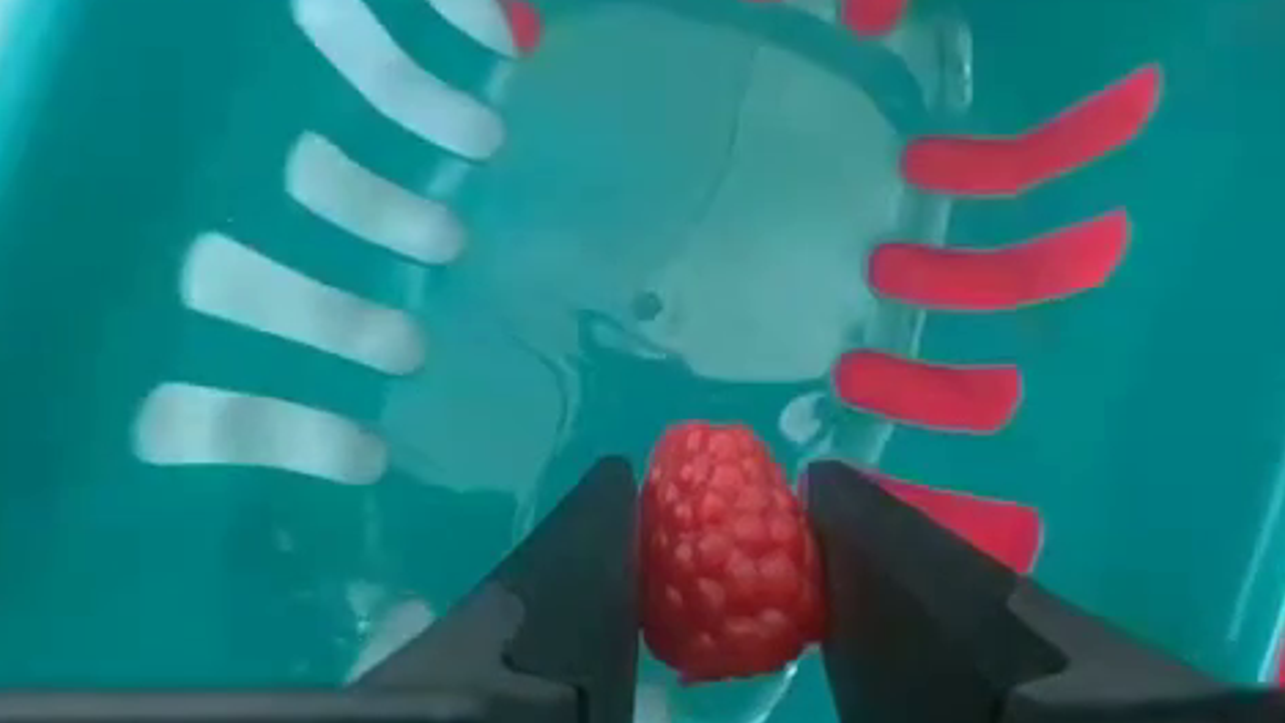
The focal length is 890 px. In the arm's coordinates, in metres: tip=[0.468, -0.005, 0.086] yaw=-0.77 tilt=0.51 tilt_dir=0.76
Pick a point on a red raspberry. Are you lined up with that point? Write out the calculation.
Red raspberry: at (724, 551)
Spot straight below the gripper: (705, 510)
Offset right in the image ~ 0.001 m
Offset up in the image ~ -0.004 m
Image right, in the arm's axes = (cos(yaw), sin(yaw)) = (cos(-0.77), sin(-0.77)) = (0.718, -0.696)
Image up, in the arm's axes = (-sin(yaw), cos(yaw)) = (0.696, 0.718)
Move = offset right * image right + offset up * image up = 0.001 * (0.718, -0.696) + (-0.004) * (0.696, 0.718) = (-0.002, -0.004) m
Goal = tip + move = (0.468, -0.005) + (-0.002, -0.004) = (0.466, -0.009) m
Length of the move = sqrt((-0.002)**2 + (-0.004)**2) = 0.004 m
Lined up (within 0.02 m)? 0.004 < 0.02, so yes
